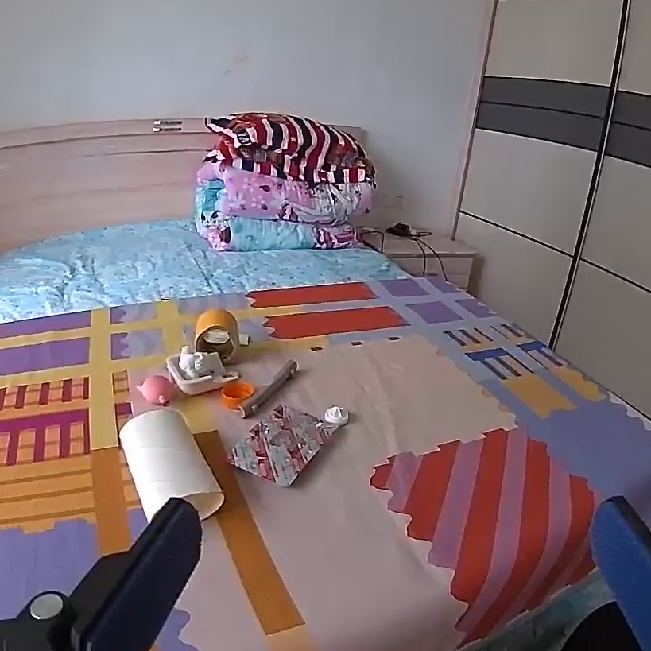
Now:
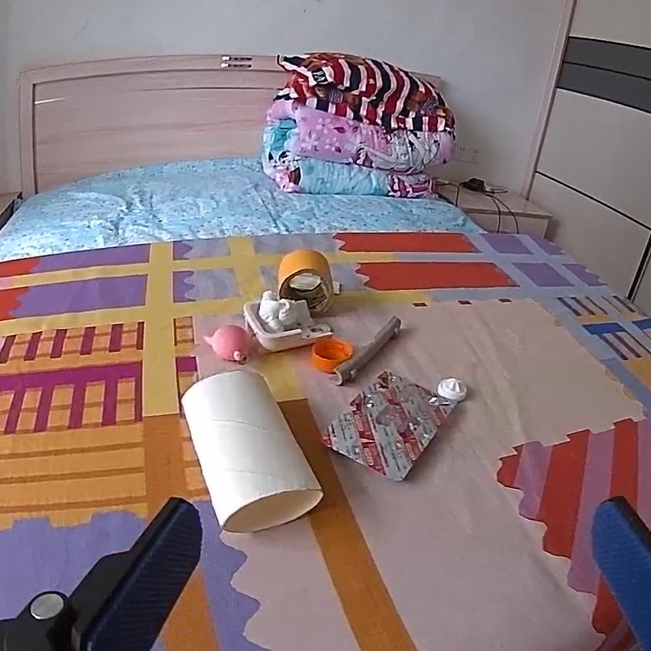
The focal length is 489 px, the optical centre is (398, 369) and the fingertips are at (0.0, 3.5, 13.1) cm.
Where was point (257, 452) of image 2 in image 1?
[175, 469]
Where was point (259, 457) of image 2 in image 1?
[177, 472]
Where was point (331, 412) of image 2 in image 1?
[235, 438]
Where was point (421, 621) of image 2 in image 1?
[303, 591]
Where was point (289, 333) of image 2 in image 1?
[203, 379]
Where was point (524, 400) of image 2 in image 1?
[400, 420]
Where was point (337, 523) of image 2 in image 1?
[238, 520]
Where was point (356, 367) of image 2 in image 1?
[257, 403]
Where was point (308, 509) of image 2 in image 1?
[215, 510]
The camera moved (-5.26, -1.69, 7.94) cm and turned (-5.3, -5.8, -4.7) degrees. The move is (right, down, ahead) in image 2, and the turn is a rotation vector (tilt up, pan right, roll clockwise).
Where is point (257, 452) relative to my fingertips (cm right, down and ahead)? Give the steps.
Match in image 1: (175, 469)
Lens distortion: too large to triangulate
Estimated depth ≈ 24.9 cm
Right of the camera ≈ -7.4 cm
Down from the camera ≈ 4.4 cm
From the fingertips = (right, down, depth) - fingertips = (-7.4, 4.4, 24.9) - (0.0, 3.5, 13.1) = (-7.4, 0.9, 11.8) cm
Between the fingers? no
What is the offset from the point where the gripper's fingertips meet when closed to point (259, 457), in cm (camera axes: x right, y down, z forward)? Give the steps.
Match in image 1: (177, 472)
Lens distortion: too large to triangulate
Estimated depth ≈ 24.7 cm
Right of the camera ≈ -7.3 cm
Down from the camera ≈ 4.6 cm
From the fingertips = (right, down, depth) - fingertips = (-7.3, 4.6, 24.7) - (0.0, 3.5, 13.1) = (-7.3, 1.1, 11.6) cm
Between the fingers? no
